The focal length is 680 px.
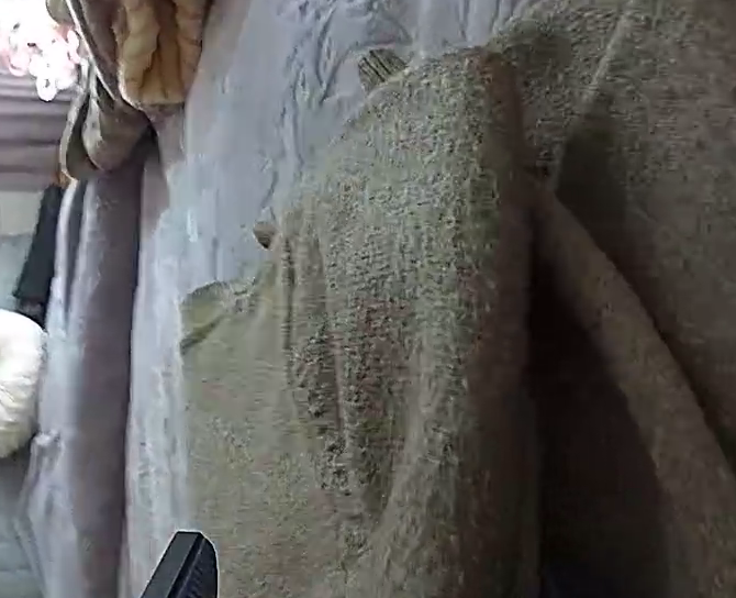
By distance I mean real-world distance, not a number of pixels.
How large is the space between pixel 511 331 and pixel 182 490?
1.310 ft

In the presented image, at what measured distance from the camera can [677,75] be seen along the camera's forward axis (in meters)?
0.100

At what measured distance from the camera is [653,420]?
0.093 m

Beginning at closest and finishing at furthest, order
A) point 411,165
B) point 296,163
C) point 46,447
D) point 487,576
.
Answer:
1. point 487,576
2. point 411,165
3. point 296,163
4. point 46,447

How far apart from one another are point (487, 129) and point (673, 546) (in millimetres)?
73

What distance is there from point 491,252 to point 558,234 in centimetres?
1.4

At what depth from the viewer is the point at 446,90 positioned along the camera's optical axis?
0.399 ft

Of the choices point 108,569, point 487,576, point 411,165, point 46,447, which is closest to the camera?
point 487,576

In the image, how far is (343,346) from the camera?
0.143 meters

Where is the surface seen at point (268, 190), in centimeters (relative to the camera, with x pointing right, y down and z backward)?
(-4.2, -4.7, -28.6)

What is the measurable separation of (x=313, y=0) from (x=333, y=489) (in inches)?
7.27

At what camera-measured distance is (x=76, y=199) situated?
2.383 feet

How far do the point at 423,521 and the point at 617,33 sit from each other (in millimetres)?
91

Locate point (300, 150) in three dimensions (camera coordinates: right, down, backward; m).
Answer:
(-0.026, -0.058, -0.257)

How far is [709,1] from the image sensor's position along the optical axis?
9.5 cm

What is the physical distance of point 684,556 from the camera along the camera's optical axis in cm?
8.6

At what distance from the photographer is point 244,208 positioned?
312 millimetres

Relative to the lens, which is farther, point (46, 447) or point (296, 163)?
point (46, 447)

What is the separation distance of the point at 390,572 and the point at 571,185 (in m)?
0.076

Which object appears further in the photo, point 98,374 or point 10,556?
point 10,556

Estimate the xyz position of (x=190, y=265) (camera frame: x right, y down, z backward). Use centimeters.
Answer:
(-11.3, -2.3, -42.6)

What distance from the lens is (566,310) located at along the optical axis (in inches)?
4.24

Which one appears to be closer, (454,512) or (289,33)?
(454,512)
